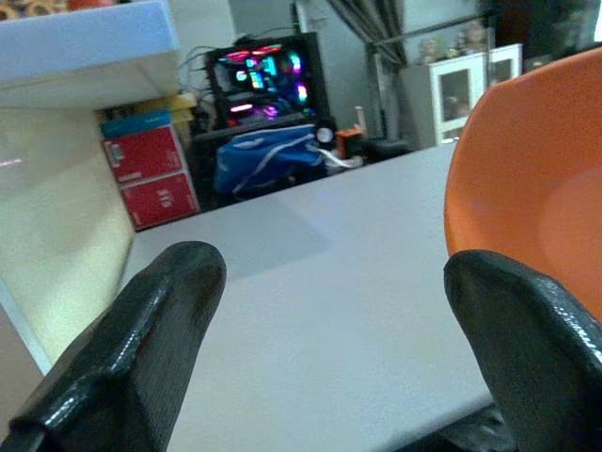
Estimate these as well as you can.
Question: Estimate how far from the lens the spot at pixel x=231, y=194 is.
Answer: about 39.4 inches

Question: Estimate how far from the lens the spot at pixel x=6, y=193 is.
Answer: about 13.4 inches

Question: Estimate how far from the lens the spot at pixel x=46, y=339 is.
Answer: about 12.9 inches

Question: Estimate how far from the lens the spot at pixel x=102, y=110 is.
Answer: about 34.9 inches

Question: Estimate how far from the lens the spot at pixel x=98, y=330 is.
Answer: about 2.5 inches

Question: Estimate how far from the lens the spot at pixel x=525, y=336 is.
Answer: about 2.8 inches

